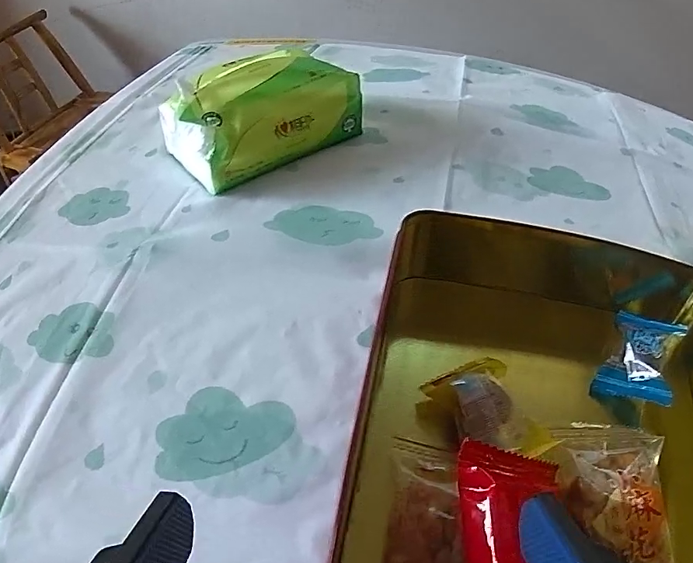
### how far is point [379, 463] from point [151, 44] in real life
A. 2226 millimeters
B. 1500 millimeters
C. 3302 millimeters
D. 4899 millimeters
B.

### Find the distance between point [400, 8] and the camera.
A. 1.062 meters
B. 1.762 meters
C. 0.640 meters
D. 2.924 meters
A.

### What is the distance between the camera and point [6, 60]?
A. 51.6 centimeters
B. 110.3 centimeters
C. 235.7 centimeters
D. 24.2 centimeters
B.

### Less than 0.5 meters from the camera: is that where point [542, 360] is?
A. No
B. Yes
B.

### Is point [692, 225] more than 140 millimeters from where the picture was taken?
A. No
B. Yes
B.

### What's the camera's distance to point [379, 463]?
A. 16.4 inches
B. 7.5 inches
B.

